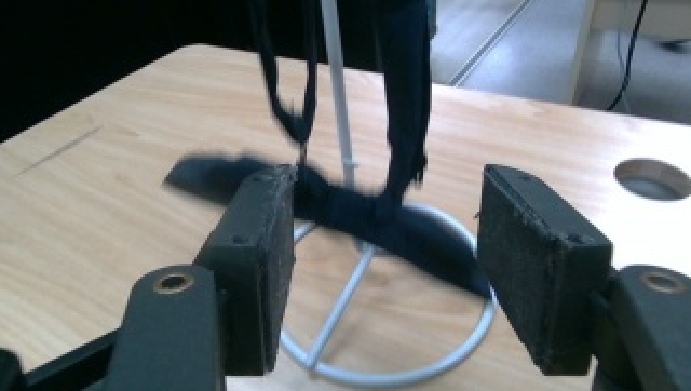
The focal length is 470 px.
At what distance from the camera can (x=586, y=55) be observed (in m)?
1.34

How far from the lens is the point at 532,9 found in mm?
2253

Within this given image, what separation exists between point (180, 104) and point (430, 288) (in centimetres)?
33.9

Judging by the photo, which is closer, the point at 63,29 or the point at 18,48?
the point at 18,48

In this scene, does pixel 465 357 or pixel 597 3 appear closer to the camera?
pixel 465 357

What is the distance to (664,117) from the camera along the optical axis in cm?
149.9

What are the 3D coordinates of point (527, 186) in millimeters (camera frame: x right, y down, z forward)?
(35, -2, 90)

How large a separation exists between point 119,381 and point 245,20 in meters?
1.49

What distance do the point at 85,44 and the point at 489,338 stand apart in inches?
48.18

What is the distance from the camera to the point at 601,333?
0.07 meters

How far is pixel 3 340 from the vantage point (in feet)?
0.91

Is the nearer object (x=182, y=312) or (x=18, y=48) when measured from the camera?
(x=182, y=312)

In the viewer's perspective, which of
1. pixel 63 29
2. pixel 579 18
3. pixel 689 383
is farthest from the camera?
pixel 579 18

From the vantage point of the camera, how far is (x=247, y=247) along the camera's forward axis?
71 millimetres

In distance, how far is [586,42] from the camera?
1.30 m

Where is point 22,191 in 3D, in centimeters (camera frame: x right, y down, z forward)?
(-27.0, -0.4, 39.4)

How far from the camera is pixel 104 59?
119.2cm

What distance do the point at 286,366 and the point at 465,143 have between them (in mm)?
229

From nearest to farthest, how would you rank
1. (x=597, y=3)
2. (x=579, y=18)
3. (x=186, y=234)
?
(x=186, y=234)
(x=597, y=3)
(x=579, y=18)

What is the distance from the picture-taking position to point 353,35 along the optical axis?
4.699 ft

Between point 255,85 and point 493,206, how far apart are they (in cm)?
44.2

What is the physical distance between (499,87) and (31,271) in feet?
5.42

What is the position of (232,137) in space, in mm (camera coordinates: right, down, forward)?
(-103, -53, 426)
